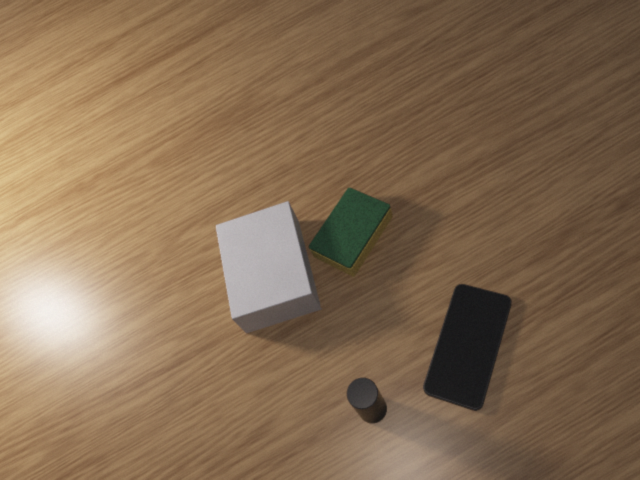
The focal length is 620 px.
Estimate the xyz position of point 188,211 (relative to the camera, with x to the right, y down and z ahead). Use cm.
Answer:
(-21.1, -4.6, 100.5)

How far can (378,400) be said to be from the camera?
72.6 cm

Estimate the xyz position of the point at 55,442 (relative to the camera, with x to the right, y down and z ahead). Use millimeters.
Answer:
(-366, 281, 870)

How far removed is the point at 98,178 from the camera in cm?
108.3

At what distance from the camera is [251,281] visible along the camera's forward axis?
85.0 cm

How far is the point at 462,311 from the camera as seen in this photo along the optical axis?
0.815m

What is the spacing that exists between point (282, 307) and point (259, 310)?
3.1cm

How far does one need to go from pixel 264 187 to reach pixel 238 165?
6.8 cm

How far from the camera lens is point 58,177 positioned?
43.55 inches

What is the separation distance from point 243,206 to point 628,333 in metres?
0.572

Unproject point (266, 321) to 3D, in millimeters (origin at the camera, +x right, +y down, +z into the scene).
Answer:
(-74, 112, 862)

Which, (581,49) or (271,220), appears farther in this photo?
(581,49)

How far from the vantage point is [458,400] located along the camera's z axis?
0.763 meters

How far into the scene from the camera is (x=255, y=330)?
0.878 meters

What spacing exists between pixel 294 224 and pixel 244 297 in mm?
125

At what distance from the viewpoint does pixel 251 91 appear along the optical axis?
109.8 centimetres

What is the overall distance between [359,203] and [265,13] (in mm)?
499

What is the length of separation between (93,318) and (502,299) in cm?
59.9

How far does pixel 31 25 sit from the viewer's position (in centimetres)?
133.4
